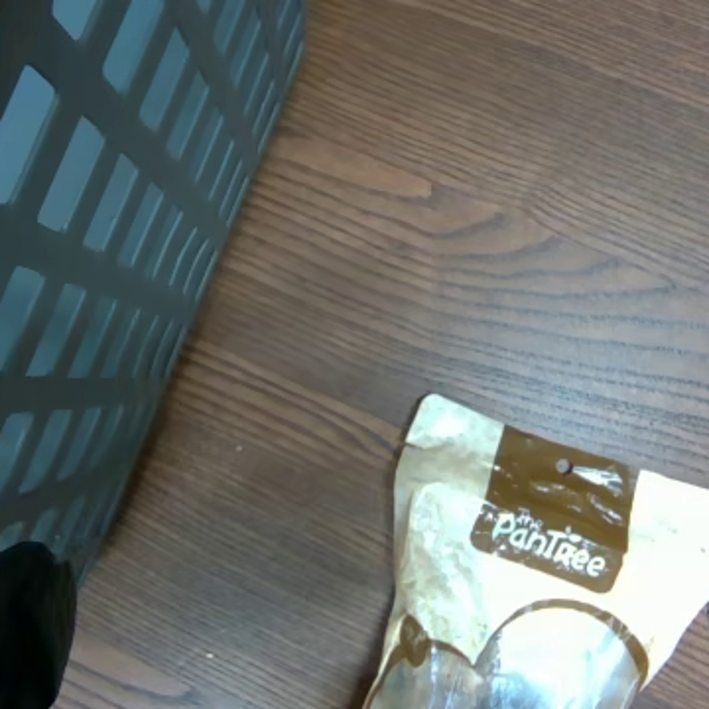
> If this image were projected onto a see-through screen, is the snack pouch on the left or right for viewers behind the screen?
left
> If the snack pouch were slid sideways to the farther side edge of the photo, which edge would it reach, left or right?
left
